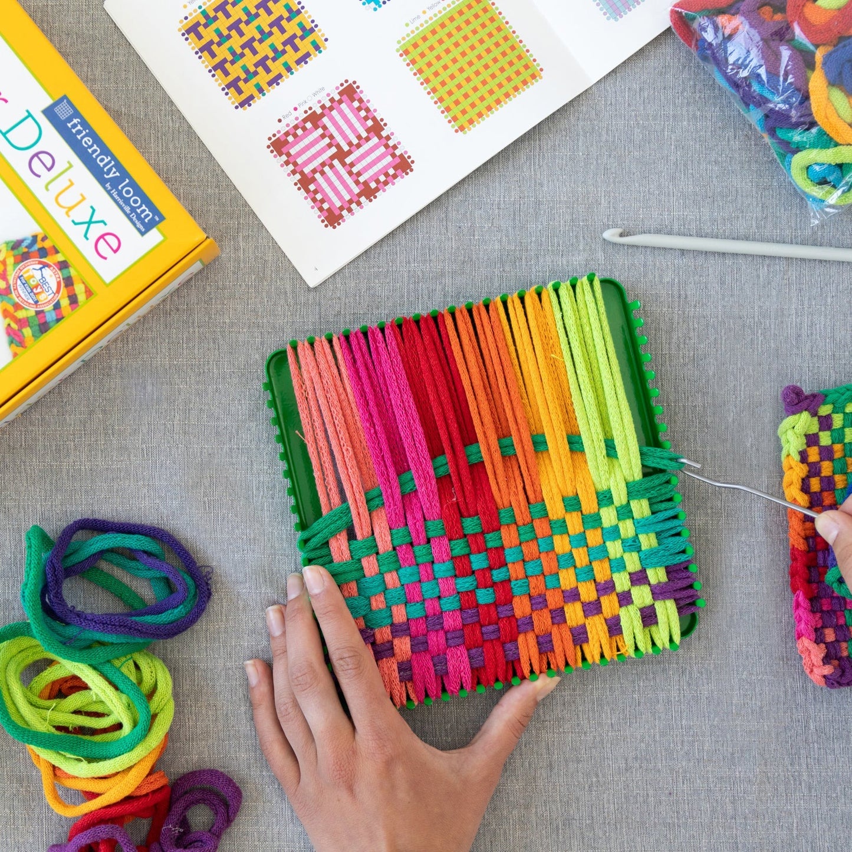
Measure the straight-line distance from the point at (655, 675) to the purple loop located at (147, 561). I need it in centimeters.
25.4 cm

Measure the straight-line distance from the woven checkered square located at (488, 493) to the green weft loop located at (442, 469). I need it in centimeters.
2.4 cm

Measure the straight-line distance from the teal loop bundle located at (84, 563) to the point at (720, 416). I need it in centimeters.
31.8 cm

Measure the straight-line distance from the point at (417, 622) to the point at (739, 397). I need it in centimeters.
19.4 cm

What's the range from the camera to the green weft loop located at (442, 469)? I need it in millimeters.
498 mm

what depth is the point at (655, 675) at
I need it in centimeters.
52.6 cm

